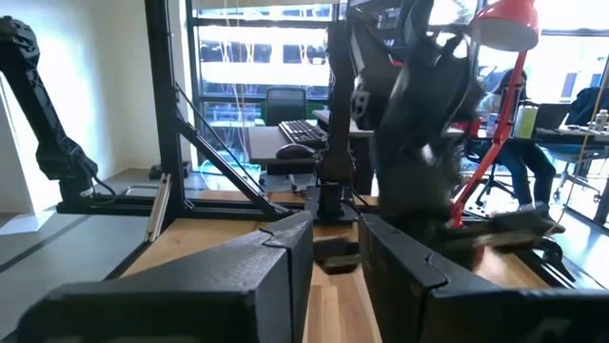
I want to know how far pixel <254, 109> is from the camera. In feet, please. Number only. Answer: 12.1
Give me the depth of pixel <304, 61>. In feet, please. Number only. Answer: 11.7
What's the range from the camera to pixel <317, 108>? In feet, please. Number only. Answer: 11.1
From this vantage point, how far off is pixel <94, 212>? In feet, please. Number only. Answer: 2.4
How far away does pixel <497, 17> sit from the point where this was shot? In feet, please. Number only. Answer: 1.7
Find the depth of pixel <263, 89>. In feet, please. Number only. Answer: 12.0
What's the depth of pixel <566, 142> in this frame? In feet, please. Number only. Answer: 7.4
